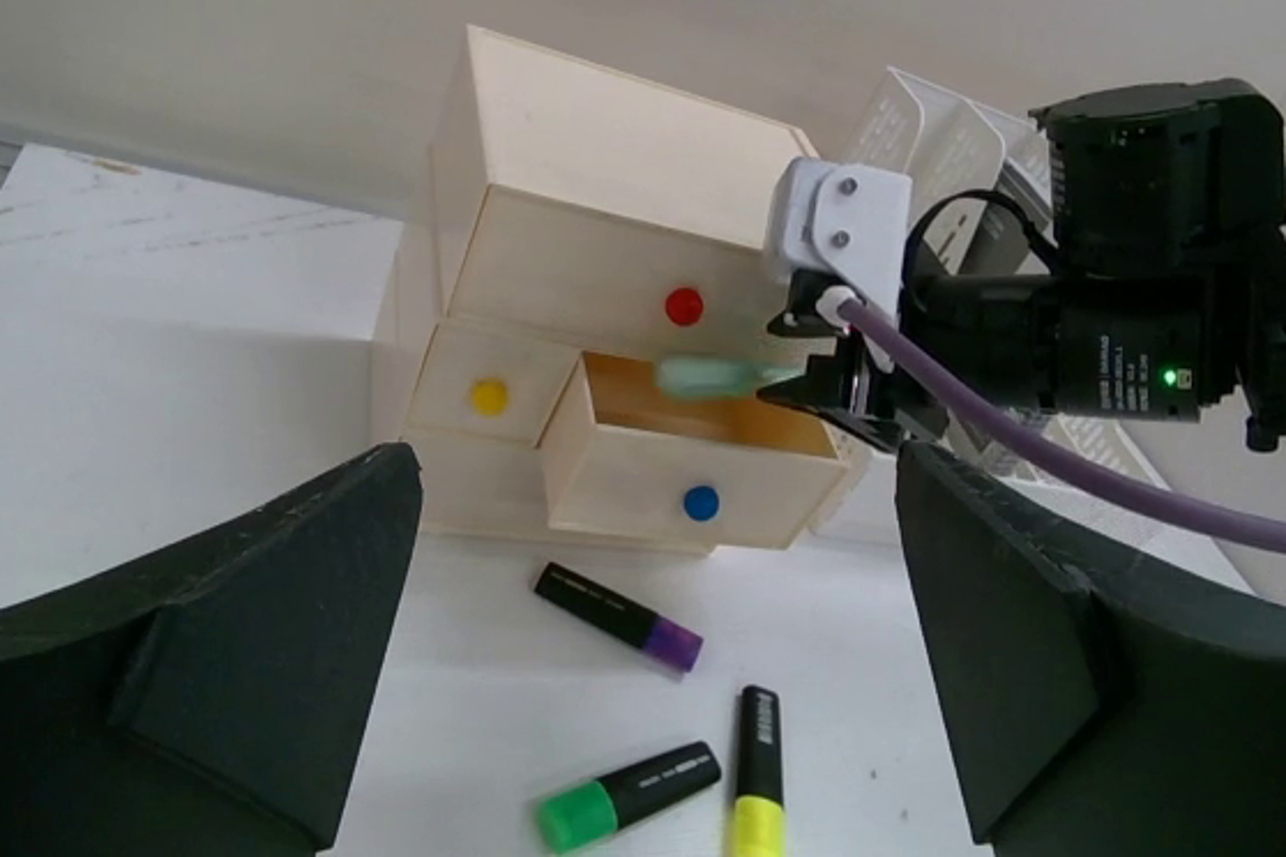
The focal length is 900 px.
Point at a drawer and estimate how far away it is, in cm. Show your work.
Pixel: (641, 464)
Edge pixels: (543, 437), (845, 473)
Apparent size = sqrt((845 - 543)^2 + (473 - 437)^2) = 304 px
Physical size: about 16.4 cm
Distance from the camera = focal length * physical size / apparent size = 900 * 16.4 / 304 = 48.6 cm
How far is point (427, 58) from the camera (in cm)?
69.7
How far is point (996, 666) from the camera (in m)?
0.100
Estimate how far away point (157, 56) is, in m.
0.649
